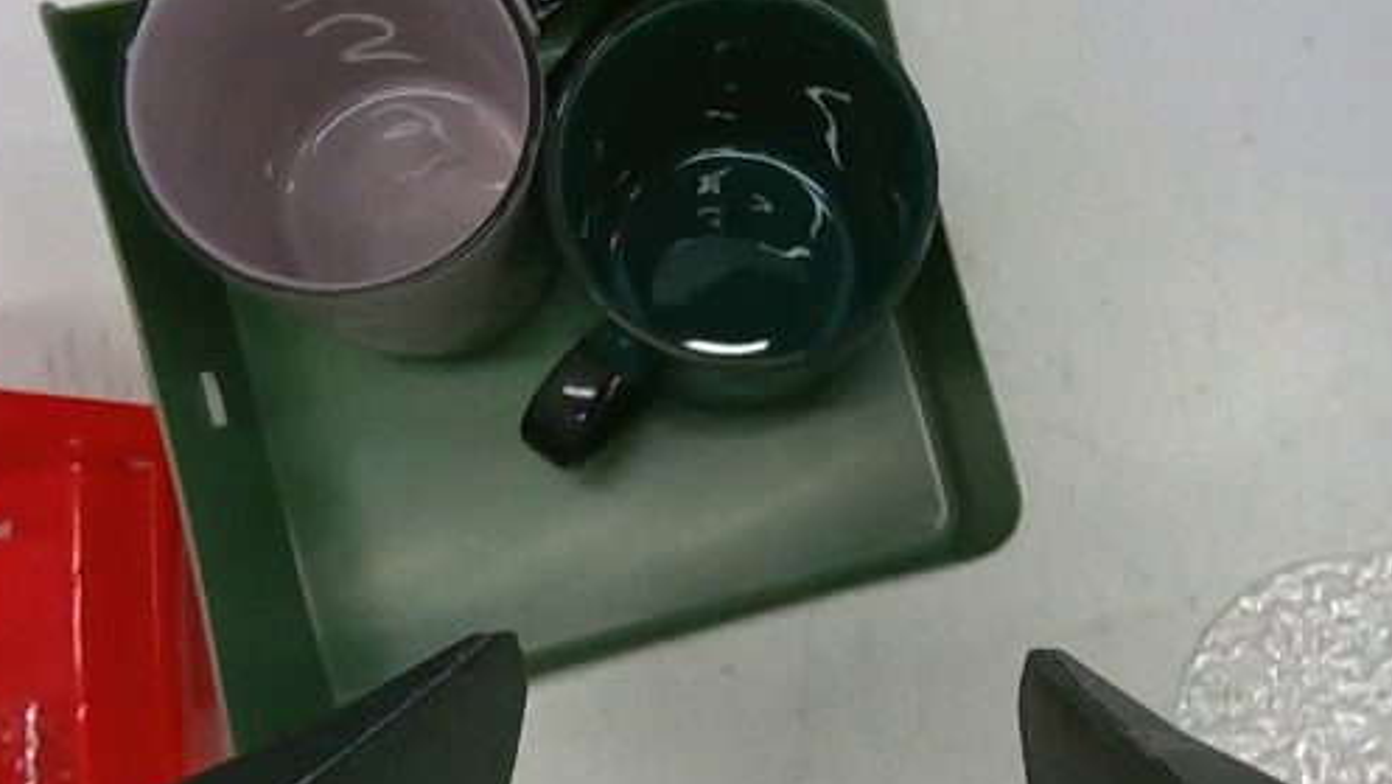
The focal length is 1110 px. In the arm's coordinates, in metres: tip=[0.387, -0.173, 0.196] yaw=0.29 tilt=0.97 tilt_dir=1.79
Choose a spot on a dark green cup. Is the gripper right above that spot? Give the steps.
Dark green cup: pixel (743, 172)
Spot straight below the gripper: (728, 646)
Offset right in the picture ≈ 0.001 m
Offset up in the picture ≈ 0.136 m
Picture right, in the arm's axes = (cos(yaw), sin(yaw)) = (cos(0.29), sin(0.29)) = (0.958, 0.286)
Picture up, in the arm's axes = (-sin(yaw), cos(yaw)) = (-0.286, 0.958)
Move = offset right * picture right + offset up * picture up = 0.001 * (0.958, 0.286) + 0.136 * (-0.286, 0.958) = (-0.038, 0.131) m
New position = tip + move = (0.387, -0.173) + (-0.038, 0.131) = (0.349, -0.042) m
Length of the move = sqrt((-0.038)^2 + 0.131^2) = 0.136 m
Lined up (within 0.02 m)? 0.136 >= 0.02, so no
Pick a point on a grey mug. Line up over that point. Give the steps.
Grey mug: pixel (334, 96)
Spot straight below the gripper: (728, 646)
Offset right in the picture ≈ -0.109 m
Offset up in the picture ≈ 0.145 m
Picture right, in the arm's axes = (cos(yaw), sin(yaw)) = (cos(0.29), sin(0.29)) = (0.958, 0.286)
Picture up, in the arm's axes = (-sin(yaw), cos(yaw)) = (-0.286, 0.958)
Move = offset right * picture right + offset up * picture up = -0.109 * (0.958, 0.286) + 0.145 * (-0.286, 0.958) = (-0.146, 0.108) m
New position = tip + move = (0.387, -0.173) + (-0.146, 0.108) = (0.241, -0.065) m
Length of the move = sqrt((-0.146)^2 + 0.108^2) = 0.182 m
Lined up before moving (within 0.02 m)? 0.182 >= 0.02, so no
